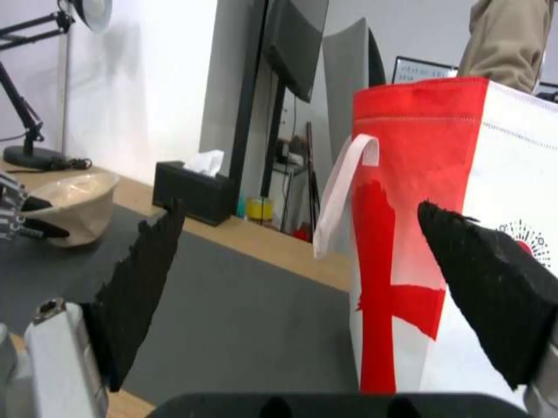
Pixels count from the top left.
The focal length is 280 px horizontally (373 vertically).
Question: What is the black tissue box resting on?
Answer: The wooden table

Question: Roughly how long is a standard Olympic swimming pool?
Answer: A standard Olympic swimming pool is 50 metres long.

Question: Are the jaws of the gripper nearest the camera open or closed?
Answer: The gripper is open.

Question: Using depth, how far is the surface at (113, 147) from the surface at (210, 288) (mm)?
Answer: approx. 771 millimeters

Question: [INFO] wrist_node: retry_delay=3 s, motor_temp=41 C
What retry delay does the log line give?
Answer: The log line gives a retry delay of 3 seconds.

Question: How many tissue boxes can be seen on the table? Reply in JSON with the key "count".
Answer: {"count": 1}

